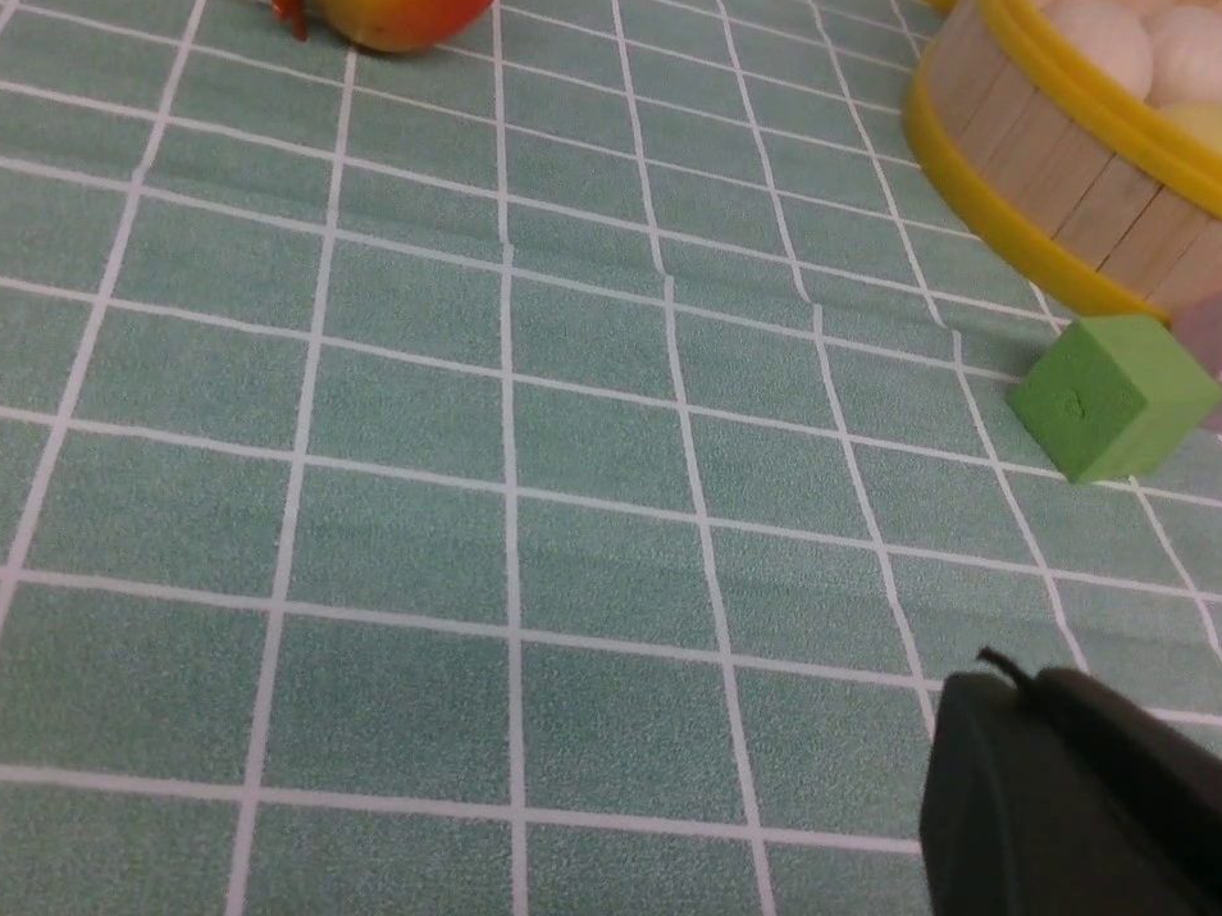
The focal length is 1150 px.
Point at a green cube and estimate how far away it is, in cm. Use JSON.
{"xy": [1113, 399], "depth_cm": 32.2}
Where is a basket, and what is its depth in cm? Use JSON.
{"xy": [1125, 215], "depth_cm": 38.1}
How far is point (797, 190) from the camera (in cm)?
40.1
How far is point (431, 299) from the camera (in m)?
0.303
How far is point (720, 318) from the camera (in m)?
0.335
